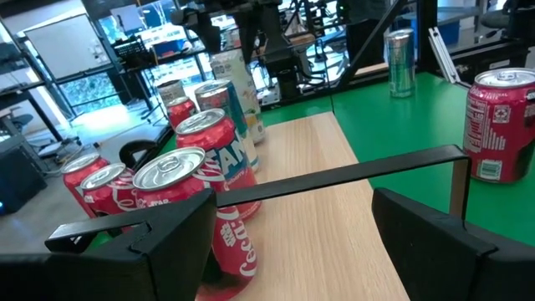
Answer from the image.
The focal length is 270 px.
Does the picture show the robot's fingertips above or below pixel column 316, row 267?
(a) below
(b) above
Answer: (b) above
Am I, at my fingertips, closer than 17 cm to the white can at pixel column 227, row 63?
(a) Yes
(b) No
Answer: (b) No
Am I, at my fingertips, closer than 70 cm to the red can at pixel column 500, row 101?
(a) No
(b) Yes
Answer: (b) Yes
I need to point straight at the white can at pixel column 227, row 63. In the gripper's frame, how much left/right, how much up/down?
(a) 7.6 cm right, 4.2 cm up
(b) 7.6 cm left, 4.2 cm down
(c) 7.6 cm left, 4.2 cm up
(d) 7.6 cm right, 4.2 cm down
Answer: (c) 7.6 cm left, 4.2 cm up
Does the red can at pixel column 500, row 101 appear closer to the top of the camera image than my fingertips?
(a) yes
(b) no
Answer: (a) yes
